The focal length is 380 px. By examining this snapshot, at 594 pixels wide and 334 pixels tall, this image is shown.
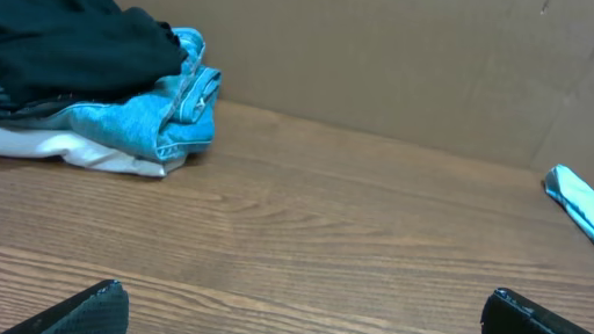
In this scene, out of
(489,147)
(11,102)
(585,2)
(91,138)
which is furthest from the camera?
(489,147)

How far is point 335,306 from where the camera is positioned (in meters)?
0.303

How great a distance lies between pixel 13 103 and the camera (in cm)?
34.0

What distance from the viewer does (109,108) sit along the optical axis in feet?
1.203

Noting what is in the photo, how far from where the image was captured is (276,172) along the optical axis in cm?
46.0

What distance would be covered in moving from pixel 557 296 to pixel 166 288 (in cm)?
36.9

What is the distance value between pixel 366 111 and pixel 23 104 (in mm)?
441

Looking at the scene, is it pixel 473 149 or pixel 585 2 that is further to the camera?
pixel 473 149

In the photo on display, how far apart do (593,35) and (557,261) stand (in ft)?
1.078

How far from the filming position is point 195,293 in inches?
11.36

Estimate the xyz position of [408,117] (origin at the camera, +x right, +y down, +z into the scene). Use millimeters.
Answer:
(179, -79, 598)

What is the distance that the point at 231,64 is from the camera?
0.588m

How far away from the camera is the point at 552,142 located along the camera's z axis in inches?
23.28

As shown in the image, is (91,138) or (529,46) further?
(529,46)

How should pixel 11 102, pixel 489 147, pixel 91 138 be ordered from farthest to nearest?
pixel 489 147 > pixel 91 138 > pixel 11 102

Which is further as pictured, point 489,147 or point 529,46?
point 489,147

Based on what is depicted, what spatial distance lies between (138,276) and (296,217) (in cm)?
16.1

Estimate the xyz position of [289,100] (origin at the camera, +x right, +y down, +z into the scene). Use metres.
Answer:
(-0.012, -0.107, 0.605)

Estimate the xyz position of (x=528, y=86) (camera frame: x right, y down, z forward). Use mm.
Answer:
(348, -121, 552)

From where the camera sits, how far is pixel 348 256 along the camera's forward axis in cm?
35.6

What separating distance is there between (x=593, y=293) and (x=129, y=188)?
489 millimetres

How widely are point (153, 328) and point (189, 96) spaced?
275 mm

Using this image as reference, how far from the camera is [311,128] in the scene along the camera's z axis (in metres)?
0.590
